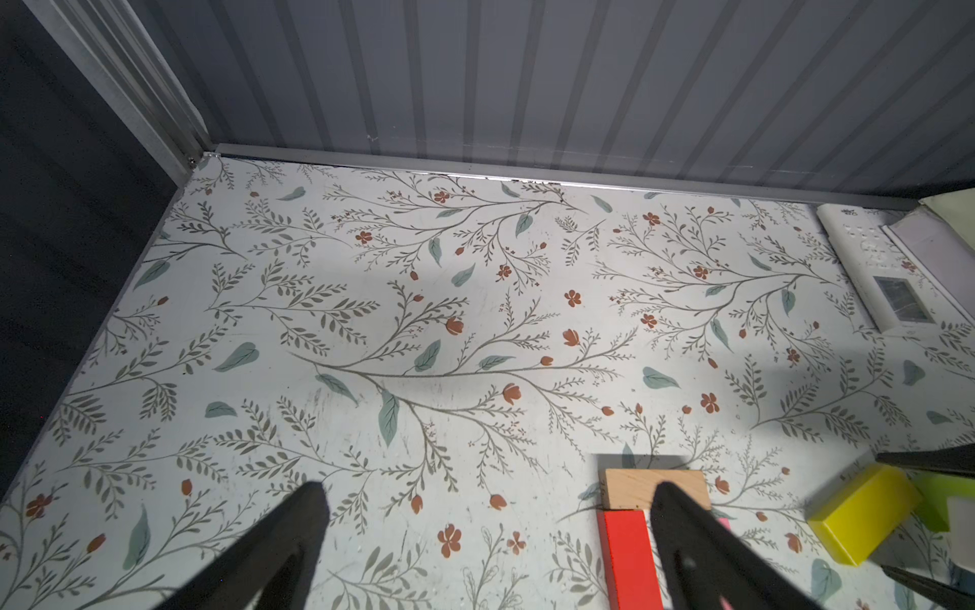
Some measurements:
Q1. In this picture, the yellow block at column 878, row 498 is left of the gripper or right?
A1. To bring the tool in line with the yellow block at column 878, row 498, nudge it right.

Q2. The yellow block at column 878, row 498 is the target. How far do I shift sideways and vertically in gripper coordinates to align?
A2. The in-plane displacement from the gripper axis to the yellow block at column 878, row 498 amounts to 29.3 centimetres to the right and 14.9 centimetres down.

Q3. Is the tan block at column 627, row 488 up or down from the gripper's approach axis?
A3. For pointing at the tan block at column 627, row 488, the required vertical shift in the end effector's frame is down.

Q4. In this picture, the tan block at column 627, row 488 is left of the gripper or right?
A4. To bring the tool in line with the tan block at column 627, row 488, nudge it right.

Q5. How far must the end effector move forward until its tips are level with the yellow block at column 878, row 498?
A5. In the gripper's forward direction, the gap from the tips to the yellow block at column 878, row 498 measures 10.3 centimetres.

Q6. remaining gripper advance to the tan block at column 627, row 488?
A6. Along the tool axis, the tan block at column 627, row 488 sits beyond the tool tip by 10.0 centimetres.

